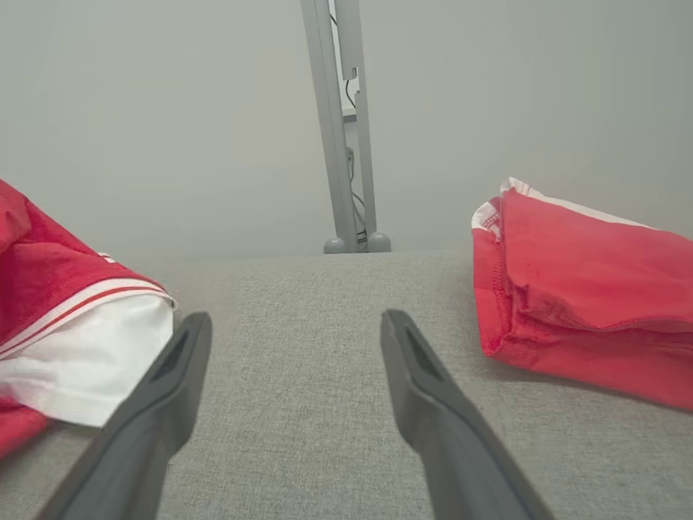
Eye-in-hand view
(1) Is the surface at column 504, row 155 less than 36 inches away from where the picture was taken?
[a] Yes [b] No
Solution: a
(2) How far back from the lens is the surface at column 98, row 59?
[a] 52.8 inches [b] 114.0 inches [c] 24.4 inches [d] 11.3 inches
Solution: c
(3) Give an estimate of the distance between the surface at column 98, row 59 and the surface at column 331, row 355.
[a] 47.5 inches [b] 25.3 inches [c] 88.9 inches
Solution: b
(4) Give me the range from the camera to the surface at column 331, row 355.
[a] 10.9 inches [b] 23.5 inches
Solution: a
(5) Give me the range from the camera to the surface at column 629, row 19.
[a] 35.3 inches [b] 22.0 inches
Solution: b
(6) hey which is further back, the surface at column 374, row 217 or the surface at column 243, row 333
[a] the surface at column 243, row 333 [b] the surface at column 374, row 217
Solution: b
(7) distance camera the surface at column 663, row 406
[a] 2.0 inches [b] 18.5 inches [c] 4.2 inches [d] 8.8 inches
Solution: d
